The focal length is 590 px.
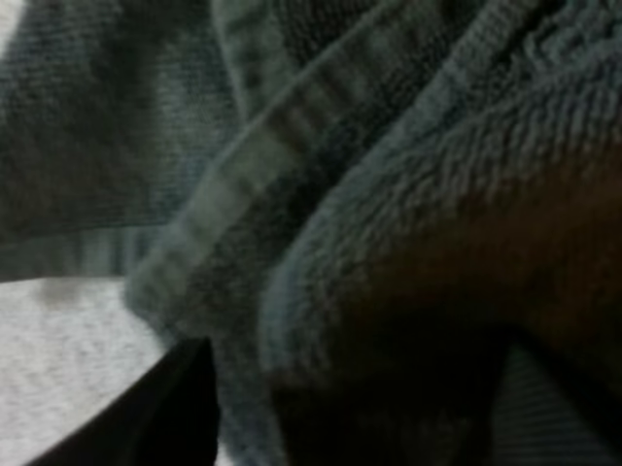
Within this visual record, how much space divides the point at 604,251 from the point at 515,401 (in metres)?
0.032

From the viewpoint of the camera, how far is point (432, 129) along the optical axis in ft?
0.366

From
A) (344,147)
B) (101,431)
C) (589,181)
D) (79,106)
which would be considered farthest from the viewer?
(79,106)

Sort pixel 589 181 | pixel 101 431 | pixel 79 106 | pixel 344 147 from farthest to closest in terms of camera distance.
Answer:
1. pixel 79 106
2. pixel 344 147
3. pixel 589 181
4. pixel 101 431

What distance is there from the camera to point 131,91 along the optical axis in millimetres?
153

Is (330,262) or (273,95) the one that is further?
(273,95)

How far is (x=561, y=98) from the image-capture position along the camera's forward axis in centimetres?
10.2

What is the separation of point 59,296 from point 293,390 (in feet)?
0.284

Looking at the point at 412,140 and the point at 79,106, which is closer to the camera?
the point at 412,140

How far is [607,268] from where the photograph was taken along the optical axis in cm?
11.0

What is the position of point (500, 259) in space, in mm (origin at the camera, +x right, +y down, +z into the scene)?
(33, 3, 109)

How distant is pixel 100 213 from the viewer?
0.165m

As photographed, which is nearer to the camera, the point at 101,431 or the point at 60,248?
the point at 101,431

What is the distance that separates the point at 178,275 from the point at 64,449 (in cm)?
7.1

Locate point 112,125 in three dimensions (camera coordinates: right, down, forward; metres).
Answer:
(-0.054, -0.030, 0.156)

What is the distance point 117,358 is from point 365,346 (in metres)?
0.085

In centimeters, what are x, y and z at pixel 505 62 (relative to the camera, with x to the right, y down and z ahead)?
(3.4, -3.3, 10.8)

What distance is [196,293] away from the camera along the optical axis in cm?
14.1

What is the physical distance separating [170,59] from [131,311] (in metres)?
0.066

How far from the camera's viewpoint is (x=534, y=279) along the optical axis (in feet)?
0.366

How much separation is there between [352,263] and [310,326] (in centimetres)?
1.5

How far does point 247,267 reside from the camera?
137mm

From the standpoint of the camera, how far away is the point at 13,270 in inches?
6.77
